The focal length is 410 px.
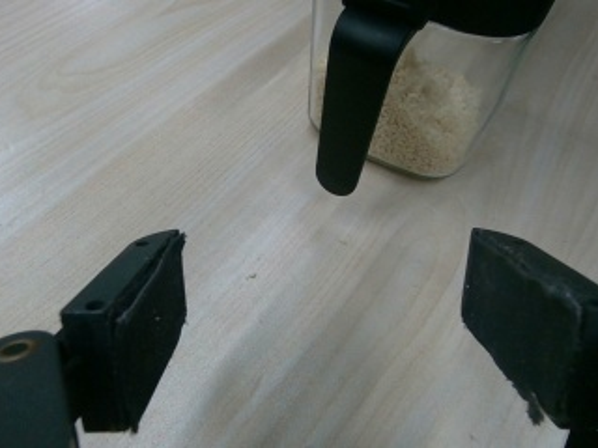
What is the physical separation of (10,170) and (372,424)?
0.568 ft

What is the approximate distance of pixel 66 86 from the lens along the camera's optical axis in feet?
0.652

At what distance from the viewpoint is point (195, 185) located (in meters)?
0.168

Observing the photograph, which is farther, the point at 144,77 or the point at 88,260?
the point at 144,77

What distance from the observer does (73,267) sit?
0.479 feet

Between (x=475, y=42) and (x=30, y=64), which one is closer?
(x=475, y=42)

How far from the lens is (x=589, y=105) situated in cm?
20.0

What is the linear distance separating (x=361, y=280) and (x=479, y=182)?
7.1 cm

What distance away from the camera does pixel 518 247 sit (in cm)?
8.5

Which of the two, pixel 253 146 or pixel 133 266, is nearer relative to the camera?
pixel 133 266

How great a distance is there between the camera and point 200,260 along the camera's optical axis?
0.149 metres

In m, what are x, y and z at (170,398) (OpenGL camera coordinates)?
(-0.039, -0.054, -0.123)

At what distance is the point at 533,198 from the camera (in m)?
0.168

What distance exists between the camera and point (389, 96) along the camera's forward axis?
0.143 m

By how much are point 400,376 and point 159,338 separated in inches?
3.18

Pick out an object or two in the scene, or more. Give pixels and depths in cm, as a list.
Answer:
- black handle (354, 92): 11.3 cm

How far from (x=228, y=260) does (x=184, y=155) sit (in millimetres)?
56

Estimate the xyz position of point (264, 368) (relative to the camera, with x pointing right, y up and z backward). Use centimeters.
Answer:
(-1.1, -4.6, -12.9)
